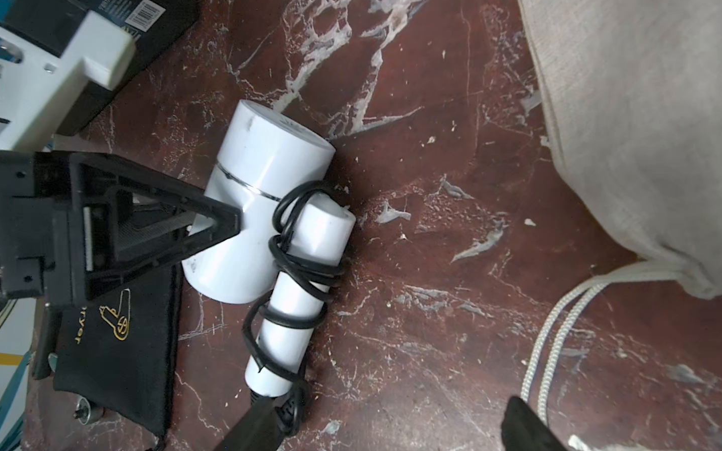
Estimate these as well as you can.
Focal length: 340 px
[request] Point (x=399, y=201) is how far from the camera?
[reply] Around 22.0 cm.
[request] How far is the beige drawstring pouch @ (x=695, y=105) away from point (x=151, y=143)?
[reply] Around 47.0 cm.
[request] From where the camera stands, is point (x=455, y=178) or the beige drawstring pouch @ (x=695, y=105) closer?
[reply] The beige drawstring pouch @ (x=695, y=105).
